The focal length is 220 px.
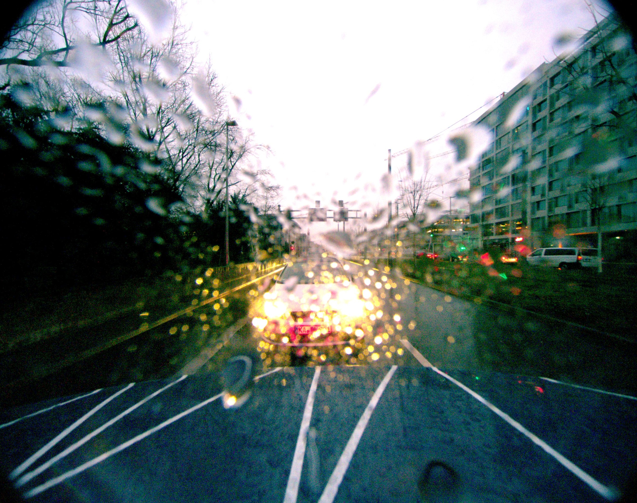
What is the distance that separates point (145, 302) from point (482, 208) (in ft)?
221

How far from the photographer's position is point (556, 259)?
1795 centimetres

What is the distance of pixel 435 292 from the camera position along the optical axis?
8513 millimetres

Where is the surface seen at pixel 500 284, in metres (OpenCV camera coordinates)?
(7.80, 1.31, 9.64)

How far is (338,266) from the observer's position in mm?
5236

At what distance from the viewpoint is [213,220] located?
20.4m

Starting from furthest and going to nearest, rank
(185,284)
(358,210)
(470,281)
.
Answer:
(358,210) → (470,281) → (185,284)

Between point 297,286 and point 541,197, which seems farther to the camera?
point 541,197

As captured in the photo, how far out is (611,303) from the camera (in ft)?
20.2

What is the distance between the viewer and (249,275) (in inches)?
565

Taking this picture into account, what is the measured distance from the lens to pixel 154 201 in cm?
803

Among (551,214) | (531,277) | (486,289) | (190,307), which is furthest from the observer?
(551,214)

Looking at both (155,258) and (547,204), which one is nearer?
(155,258)

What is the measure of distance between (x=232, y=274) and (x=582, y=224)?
156 ft

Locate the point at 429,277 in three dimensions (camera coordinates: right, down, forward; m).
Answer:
(5.96, 1.29, 12.20)

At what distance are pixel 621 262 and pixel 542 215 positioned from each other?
11577mm

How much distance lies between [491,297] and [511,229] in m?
53.0

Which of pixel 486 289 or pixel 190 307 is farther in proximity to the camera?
pixel 486 289

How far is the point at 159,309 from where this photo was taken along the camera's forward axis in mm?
6373

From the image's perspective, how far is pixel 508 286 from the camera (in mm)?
9045

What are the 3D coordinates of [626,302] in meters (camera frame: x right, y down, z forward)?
(8.41, 1.33, 6.13)

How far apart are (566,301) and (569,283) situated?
478cm

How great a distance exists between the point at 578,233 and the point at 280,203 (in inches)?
1720
